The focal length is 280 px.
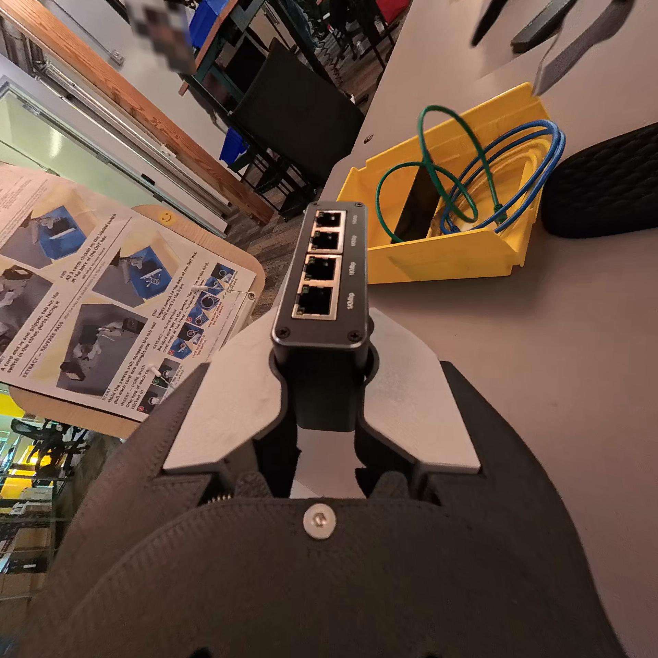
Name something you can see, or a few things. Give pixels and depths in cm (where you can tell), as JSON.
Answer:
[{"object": "yellow bin", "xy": [445, 256], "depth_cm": 33.6}, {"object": "blue cord", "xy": [555, 142]}, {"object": "coiled yellow cord", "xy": [512, 160]}, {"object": "instruction sheet", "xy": [117, 284], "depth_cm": 40.6}, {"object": "grey table", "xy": [498, 356], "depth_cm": 30.8}, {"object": "black four-port switch", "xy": [320, 270], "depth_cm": 10.1}]

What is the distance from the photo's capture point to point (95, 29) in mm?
3533

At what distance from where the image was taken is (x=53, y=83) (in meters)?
3.252

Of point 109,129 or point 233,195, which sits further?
point 109,129

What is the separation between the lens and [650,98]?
0.323 m

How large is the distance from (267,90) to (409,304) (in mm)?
967

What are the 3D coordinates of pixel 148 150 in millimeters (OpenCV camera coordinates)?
(-2521, -2497, 3864)

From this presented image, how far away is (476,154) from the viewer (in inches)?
16.02

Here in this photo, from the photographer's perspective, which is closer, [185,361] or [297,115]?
[185,361]

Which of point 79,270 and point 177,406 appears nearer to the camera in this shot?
point 177,406

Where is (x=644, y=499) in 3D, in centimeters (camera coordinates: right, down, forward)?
(23.0, 12.4, 20.1)

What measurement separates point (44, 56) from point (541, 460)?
5.362 metres

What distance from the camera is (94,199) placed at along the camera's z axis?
0.412m

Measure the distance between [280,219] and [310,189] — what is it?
1.566 feet

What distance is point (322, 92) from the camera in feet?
3.431

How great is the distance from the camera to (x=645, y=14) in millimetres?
376

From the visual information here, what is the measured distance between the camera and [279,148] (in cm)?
90.8

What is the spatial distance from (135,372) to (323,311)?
42.5 centimetres
